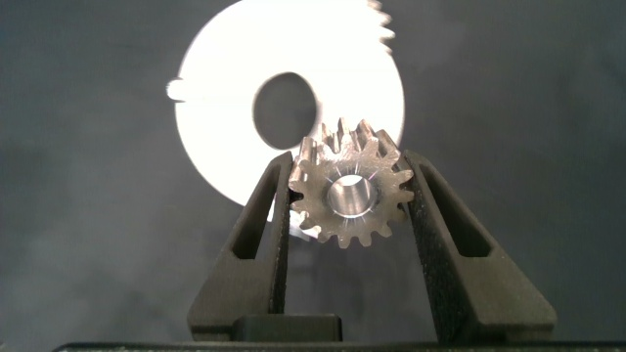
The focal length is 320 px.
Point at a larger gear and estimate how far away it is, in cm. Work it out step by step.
Position in the image: (346, 180)
Endpoints: (294, 166), (406, 201)
Span in pixels = √((406 − 294)² + (201 − 166)²) = 117 px
Actual span ≈ 3.8 cm
Depth = focal length × actual span / span in pixels = 320 × 3.8 / 117 = 10.4 cm
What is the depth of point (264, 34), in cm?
18.9
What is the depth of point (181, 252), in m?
0.24
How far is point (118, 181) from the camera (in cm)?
23.1
